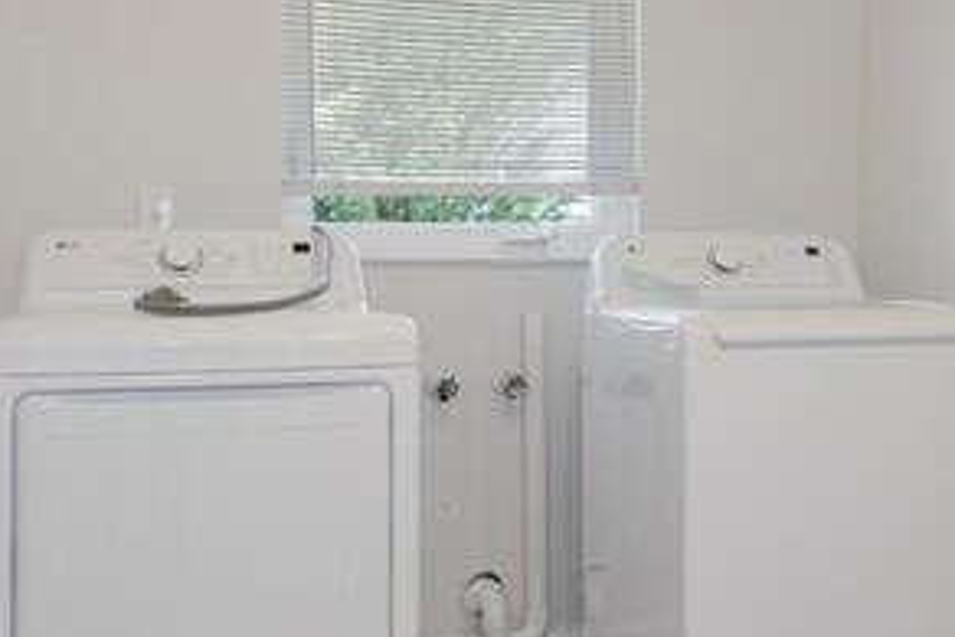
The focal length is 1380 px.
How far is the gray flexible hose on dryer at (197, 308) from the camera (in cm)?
228.9
